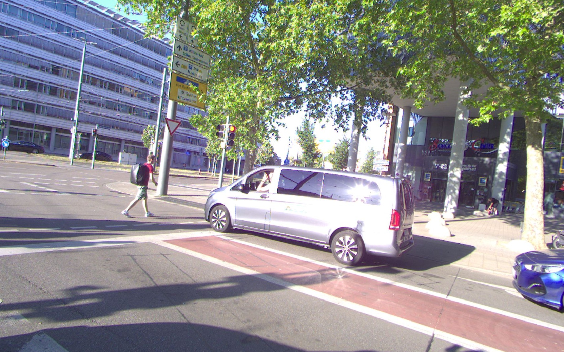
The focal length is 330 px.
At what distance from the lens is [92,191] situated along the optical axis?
45.9 ft

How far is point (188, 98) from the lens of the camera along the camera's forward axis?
1541cm

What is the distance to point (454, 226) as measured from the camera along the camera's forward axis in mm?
17584

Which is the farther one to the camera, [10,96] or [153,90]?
[153,90]

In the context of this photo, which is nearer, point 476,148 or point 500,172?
point 500,172

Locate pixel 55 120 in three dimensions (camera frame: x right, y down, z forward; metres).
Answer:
(-36.88, -8.71, 54.47)

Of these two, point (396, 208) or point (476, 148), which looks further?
point (476, 148)

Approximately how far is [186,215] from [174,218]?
76 cm

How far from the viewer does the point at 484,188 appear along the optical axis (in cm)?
3082

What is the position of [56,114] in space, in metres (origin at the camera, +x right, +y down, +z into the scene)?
(-36.83, -9.73, 54.58)

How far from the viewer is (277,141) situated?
1710 cm

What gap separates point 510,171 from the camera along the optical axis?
32757mm

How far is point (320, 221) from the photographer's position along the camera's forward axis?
7.07 m

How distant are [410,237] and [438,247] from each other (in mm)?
3103

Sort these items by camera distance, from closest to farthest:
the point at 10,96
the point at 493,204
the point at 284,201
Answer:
the point at 284,201
the point at 493,204
the point at 10,96

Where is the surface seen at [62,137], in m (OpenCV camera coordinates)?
(-37.27, -6.36, 56.79)

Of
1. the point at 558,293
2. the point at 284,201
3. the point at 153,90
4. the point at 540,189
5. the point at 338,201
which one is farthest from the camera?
the point at 153,90

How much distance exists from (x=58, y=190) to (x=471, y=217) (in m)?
24.4

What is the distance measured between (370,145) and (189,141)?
1677 inches

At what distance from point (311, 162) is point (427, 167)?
40.1ft

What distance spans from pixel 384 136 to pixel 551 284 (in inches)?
1438

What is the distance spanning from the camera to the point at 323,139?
165 ft

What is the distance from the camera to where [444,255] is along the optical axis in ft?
29.2
